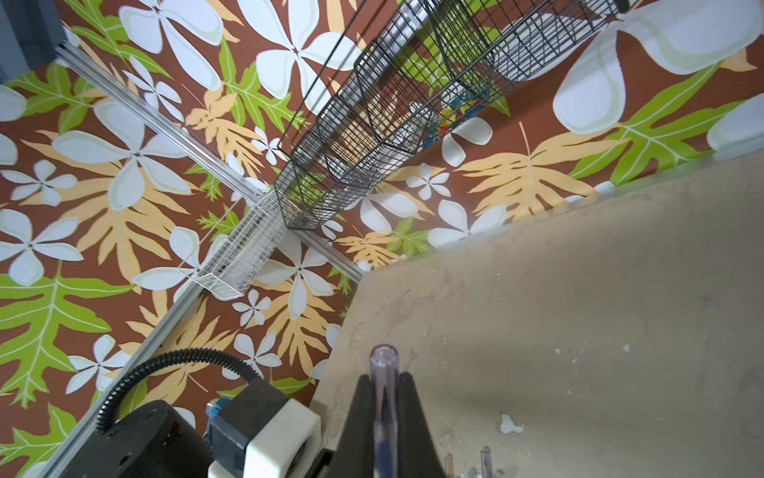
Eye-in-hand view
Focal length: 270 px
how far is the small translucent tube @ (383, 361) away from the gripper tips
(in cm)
Something like 1.2 cm.
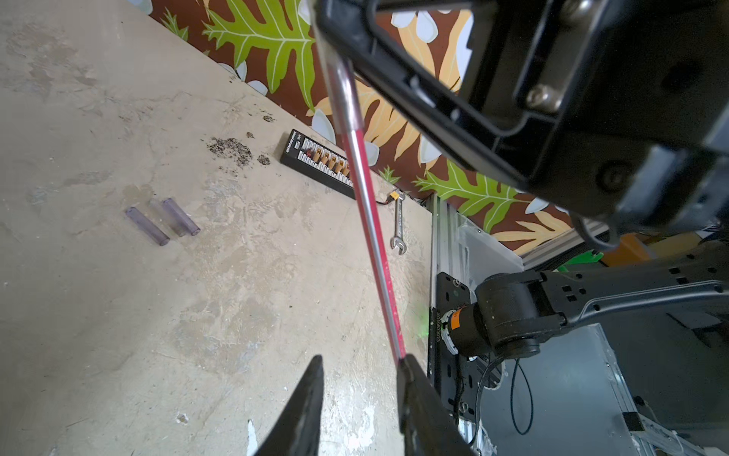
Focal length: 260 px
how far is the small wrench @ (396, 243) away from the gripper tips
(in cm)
Something like 35.5 cm.
